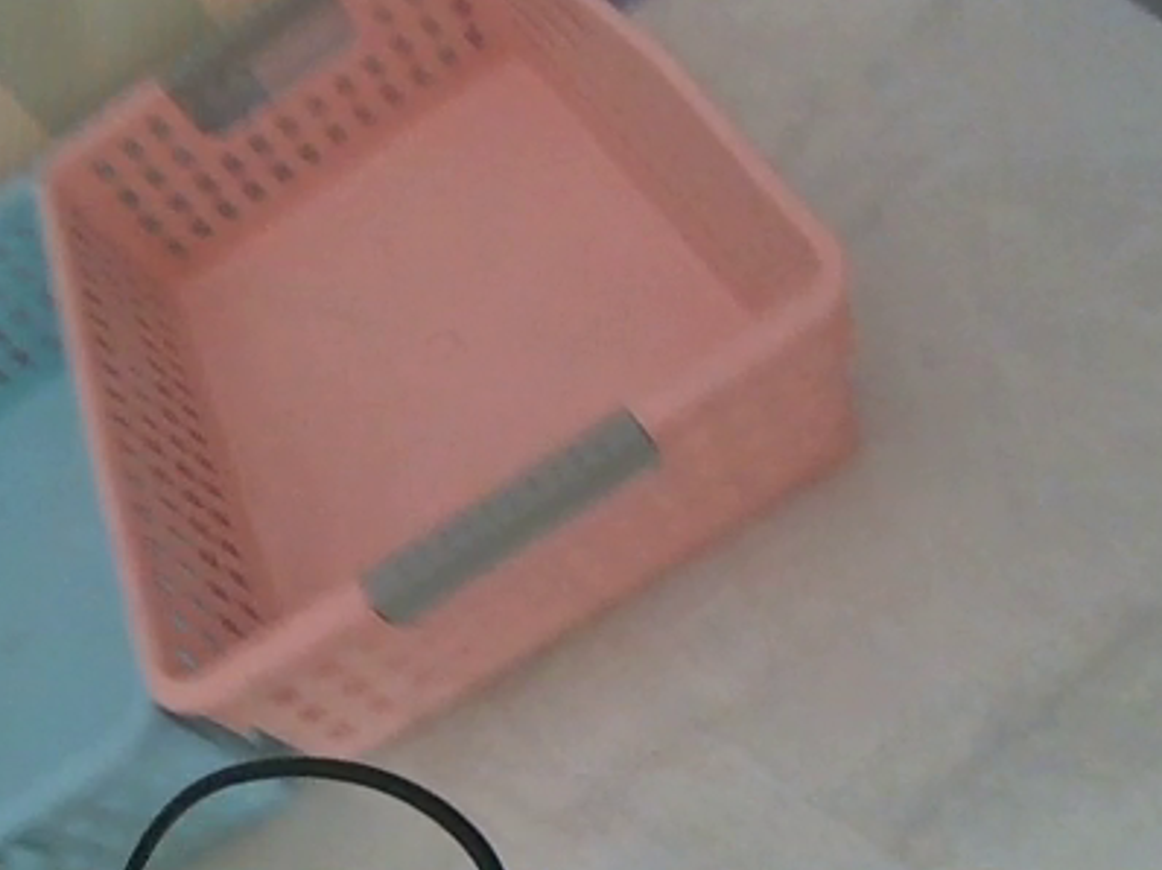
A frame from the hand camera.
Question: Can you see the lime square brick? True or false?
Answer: false

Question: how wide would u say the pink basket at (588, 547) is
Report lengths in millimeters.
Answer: 210 mm

